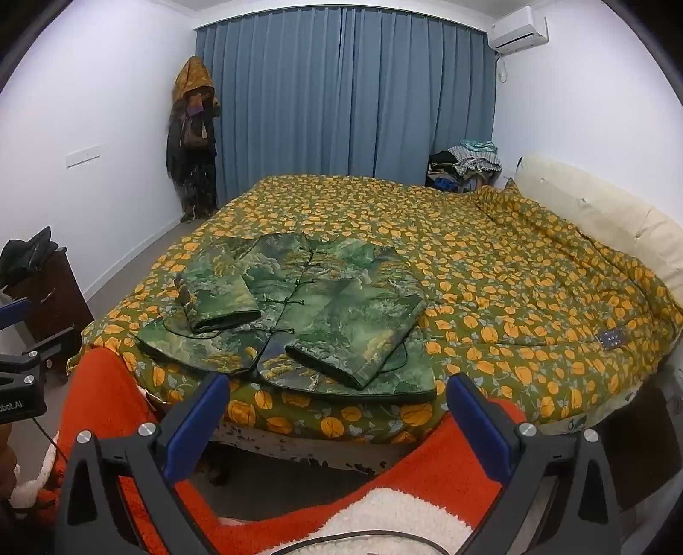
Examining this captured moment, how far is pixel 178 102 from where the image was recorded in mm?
1540

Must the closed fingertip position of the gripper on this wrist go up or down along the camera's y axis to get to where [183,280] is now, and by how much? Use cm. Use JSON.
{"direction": "up", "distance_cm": 5.9}

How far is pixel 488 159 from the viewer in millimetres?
1948

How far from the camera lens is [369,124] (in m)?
2.05

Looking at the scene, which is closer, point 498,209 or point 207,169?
point 498,209

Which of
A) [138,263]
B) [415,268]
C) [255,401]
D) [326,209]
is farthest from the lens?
[138,263]

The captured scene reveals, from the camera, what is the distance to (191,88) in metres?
1.48

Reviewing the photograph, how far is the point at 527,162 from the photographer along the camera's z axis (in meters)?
1.32

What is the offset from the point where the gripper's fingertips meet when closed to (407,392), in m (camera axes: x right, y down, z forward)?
(0.098, 0.108, 0.204)

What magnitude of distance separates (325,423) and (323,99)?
2.49 metres

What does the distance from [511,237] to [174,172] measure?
2.73 metres

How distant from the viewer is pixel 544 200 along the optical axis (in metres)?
1.14

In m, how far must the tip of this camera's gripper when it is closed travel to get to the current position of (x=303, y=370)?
0.26

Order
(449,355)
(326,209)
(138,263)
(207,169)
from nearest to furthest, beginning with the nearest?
(449,355) < (326,209) < (138,263) < (207,169)

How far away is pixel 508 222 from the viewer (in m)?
1.15

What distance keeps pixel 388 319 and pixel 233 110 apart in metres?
2.58

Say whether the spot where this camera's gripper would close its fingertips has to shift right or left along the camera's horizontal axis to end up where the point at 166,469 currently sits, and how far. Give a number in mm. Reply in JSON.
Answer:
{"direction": "left", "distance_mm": 58}

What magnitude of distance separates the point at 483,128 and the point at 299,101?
1855 millimetres

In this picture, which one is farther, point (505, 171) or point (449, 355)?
point (505, 171)

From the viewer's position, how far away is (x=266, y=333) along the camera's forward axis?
447 millimetres

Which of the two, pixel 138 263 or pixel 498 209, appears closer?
pixel 498 209

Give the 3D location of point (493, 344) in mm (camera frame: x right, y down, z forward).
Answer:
(332, 117, 469)

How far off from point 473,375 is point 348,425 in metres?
0.23

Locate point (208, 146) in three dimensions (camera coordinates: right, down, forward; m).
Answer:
(-1.205, -1.344, 1.954)

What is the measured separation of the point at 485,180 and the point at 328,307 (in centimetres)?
245.5

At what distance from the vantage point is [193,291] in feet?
1.67

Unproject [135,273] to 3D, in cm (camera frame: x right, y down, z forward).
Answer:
(-154.7, -12.1, 156.1)
